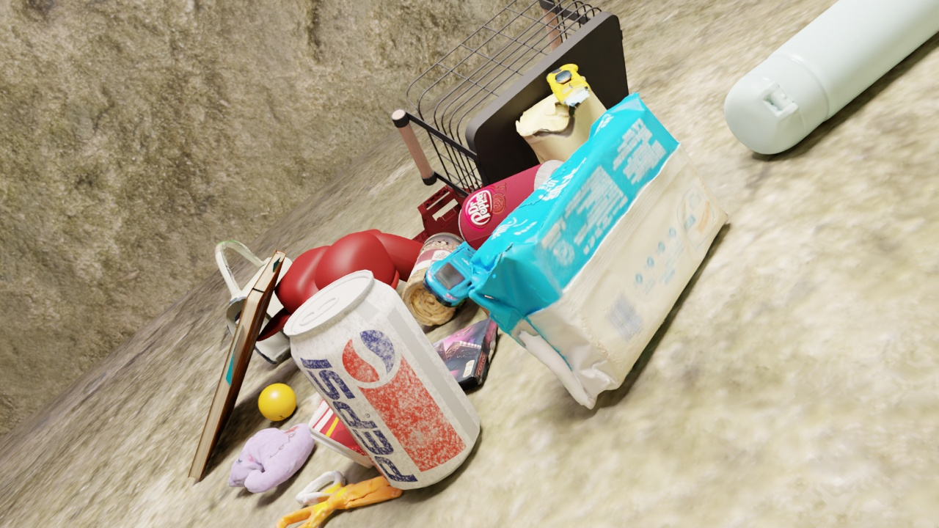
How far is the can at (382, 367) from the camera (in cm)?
44.9
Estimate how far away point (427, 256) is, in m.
0.675
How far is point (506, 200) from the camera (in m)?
0.560
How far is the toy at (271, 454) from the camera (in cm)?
62.6
